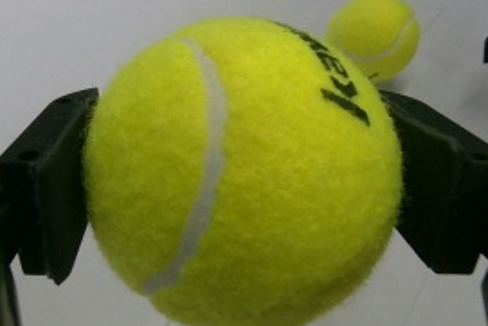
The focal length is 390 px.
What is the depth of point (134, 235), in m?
0.076
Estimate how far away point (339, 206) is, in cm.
6.8
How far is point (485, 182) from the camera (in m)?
0.076
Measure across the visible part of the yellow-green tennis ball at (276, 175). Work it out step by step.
Real size ~ 6.5 cm
Endpoints: (85, 175), (400, 175)
Size in pixels = 400 - 85 = 315 px
